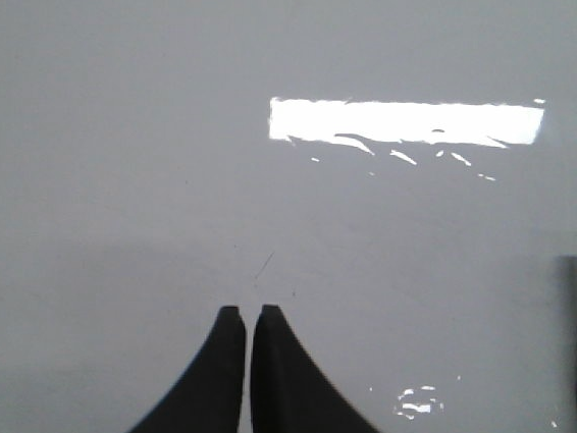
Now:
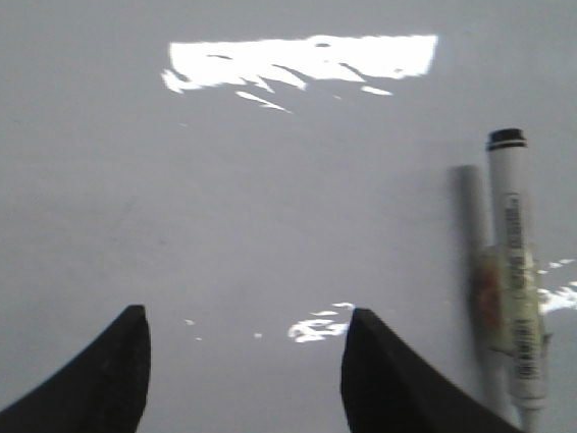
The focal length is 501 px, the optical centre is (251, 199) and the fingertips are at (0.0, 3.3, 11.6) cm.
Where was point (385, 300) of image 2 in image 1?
[493, 378]
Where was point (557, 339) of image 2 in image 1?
out of view
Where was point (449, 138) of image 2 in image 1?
[556, 224]
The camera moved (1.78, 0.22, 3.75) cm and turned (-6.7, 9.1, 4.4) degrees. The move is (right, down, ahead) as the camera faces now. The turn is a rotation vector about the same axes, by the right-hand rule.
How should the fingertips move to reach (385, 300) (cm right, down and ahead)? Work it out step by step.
Same point in image 1: (493, 378)
Lens distortion: small, but the shift is too small to rely on once the turn is undone
Depth by eye ~ 22.1 cm
Right of the camera = (x - centre x) * depth / focal length = (385 - 251) * 22.1 / 501 = 5.9 cm
Down from the camera = (y - centre y) * depth / focal length = (300 - 199) * 22.1 / 501 = 4.5 cm
From the fingertips = (right, down, depth) - fingertips = (5.9, 4.5, 22.1) - (0.0, 3.3, 11.6) = (5.9, 1.2, 10.5) cm
Between the fingers? no
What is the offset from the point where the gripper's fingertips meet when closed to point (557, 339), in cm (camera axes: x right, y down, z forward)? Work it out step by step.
Same point in image 1: out of view, so can't triangulate
Depth by eye ~ 23.5 cm
Right of the camera ~ 14.2 cm
Down from the camera ~ 6.5 cm
From the fingertips = (right, down, depth) - fingertips = (14.2, 6.5, 23.5) - (0.0, 3.3, 11.6) = (14.2, 3.2, 11.9) cm
Between the fingers? no
